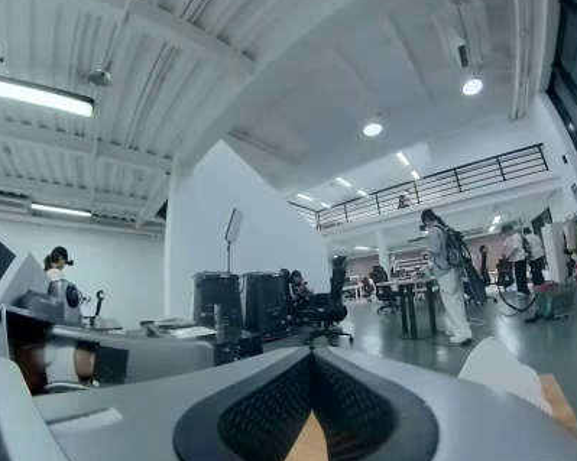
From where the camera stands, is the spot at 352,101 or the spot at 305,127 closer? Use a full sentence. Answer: Weighing the spot at 352,101 against the spot at 305,127 for camera distance, the nearer is the spot at 352,101.
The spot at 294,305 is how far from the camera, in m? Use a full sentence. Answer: From the look of it, the spot at 294,305 is 3.30 m from the camera.
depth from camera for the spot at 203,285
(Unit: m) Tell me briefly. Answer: The spot at 203,285 is at a depth of 2.48 m.
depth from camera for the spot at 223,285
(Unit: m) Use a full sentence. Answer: Along the camera's viewing axis, the spot at 223,285 is 2.59 m out.
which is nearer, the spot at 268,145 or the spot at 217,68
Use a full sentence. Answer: In the comparison between the spot at 268,145 and the spot at 217,68, the closer to the camera is the spot at 217,68.
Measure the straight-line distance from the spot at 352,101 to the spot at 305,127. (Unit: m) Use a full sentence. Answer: The segment joining the spot at 352,101 and the spot at 305,127 has a length of 1.58 m.
